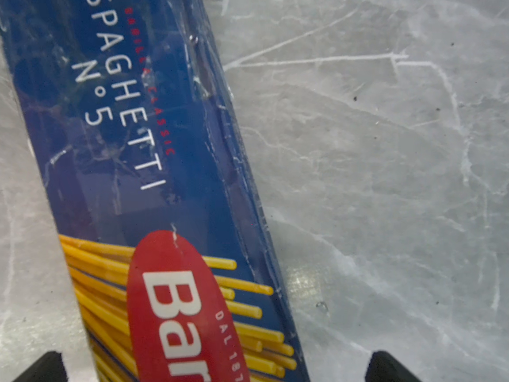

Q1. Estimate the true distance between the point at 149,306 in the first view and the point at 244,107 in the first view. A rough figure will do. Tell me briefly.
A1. Close to 4in.

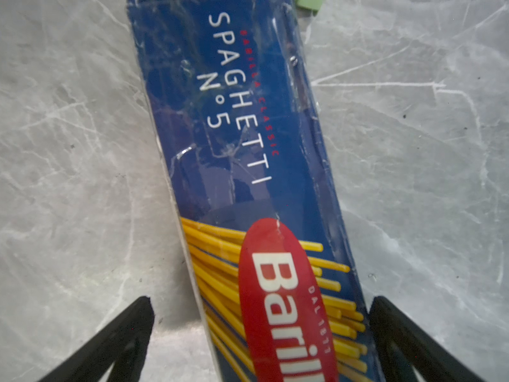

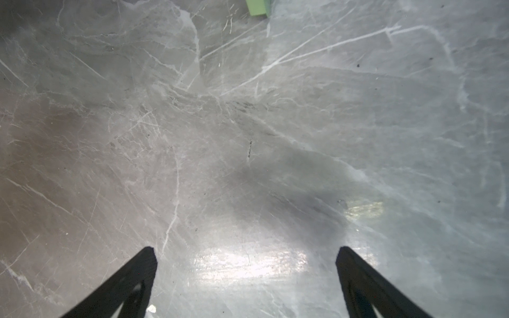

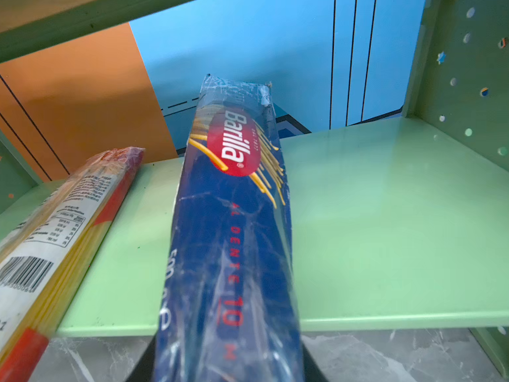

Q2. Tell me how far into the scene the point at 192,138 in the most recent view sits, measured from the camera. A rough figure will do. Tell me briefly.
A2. Depth: 5in.

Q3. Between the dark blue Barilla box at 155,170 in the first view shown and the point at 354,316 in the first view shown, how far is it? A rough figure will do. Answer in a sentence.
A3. It comes to 4in.

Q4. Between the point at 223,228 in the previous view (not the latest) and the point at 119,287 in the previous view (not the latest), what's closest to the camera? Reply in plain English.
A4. The point at 119,287 in the previous view (not the latest), I think.

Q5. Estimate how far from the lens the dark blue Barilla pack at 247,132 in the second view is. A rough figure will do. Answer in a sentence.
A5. The depth is 3in.

